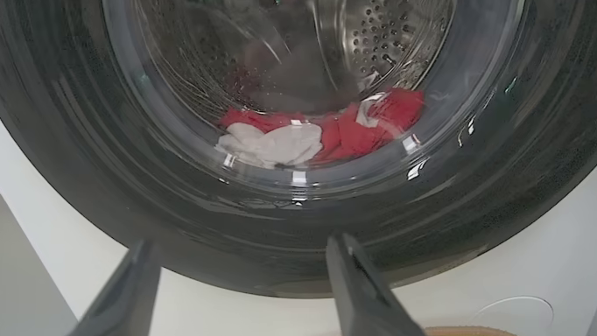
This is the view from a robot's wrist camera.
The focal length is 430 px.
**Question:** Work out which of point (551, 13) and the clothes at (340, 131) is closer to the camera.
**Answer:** That's point (551, 13).

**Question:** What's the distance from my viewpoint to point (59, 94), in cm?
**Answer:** Close to 28.8 centimeters.

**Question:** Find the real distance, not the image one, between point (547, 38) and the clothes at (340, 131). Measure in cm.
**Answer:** Best guess: 17.2 centimeters.

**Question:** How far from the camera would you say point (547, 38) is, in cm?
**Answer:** About 30.1 centimeters from the camera.

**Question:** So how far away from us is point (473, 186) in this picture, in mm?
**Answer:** That's 338 millimeters.

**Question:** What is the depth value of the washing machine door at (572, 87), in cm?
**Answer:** I'd estimate 30.9 centimeters.

